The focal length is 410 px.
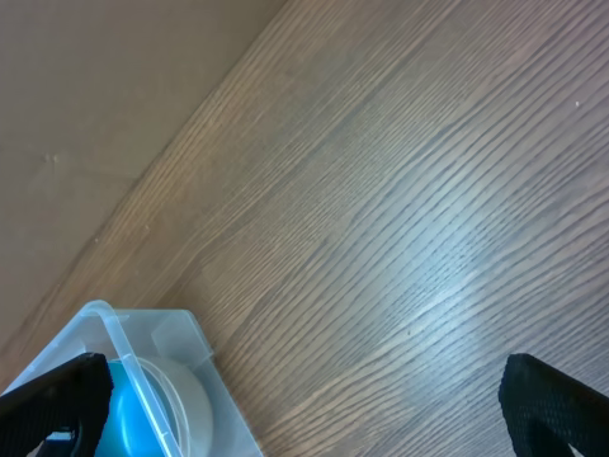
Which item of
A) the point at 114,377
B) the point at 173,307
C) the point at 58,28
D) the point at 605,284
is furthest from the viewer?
the point at 173,307

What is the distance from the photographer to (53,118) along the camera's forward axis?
434 millimetres

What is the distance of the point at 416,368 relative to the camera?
0.398 meters

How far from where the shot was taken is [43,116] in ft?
1.397

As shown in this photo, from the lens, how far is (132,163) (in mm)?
554

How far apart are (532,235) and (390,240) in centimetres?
12.7

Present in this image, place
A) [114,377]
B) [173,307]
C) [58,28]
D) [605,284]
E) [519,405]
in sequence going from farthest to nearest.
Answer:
1. [173,307]
2. [114,377]
3. [58,28]
4. [605,284]
5. [519,405]

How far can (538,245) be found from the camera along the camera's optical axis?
1.178 feet

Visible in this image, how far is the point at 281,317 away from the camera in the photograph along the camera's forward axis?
46.8 cm

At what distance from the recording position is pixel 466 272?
384 millimetres

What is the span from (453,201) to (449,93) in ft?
0.348

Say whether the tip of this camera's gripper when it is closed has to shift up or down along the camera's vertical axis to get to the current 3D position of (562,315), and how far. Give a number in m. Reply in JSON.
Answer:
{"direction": "down", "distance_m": 0.039}

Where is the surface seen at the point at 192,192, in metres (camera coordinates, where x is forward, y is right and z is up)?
(0.539, -0.147, 0.048)

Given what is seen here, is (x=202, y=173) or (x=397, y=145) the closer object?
(x=397, y=145)

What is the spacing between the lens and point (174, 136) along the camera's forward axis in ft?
1.835

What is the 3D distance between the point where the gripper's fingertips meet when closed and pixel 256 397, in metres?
0.417

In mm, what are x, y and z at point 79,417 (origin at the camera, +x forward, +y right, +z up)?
(83, -46, -38)

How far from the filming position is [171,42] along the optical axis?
0.450 metres

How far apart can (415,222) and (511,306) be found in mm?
114

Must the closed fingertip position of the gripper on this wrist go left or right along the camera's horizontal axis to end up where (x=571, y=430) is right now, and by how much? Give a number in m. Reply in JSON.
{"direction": "right", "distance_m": 0.048}

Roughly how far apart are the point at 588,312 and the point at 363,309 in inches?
7.64

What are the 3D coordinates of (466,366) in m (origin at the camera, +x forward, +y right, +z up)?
(0.379, 0.149, -0.126)

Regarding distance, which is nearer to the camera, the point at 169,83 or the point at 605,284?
the point at 605,284

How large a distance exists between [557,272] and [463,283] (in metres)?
0.077

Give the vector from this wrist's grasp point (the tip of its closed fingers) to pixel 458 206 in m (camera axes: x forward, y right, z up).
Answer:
(0.296, 0.147, 0.056)

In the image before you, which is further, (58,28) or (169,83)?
(169,83)

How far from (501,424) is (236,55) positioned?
49.4 centimetres
